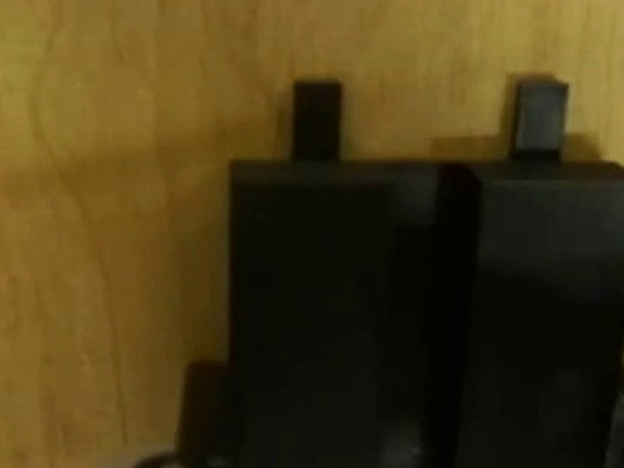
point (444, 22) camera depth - 14.5cm
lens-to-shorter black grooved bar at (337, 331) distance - 14.6cm
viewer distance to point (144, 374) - 15.9cm
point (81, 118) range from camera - 14.2cm
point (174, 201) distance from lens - 14.9cm
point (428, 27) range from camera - 14.5cm
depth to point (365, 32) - 14.4cm
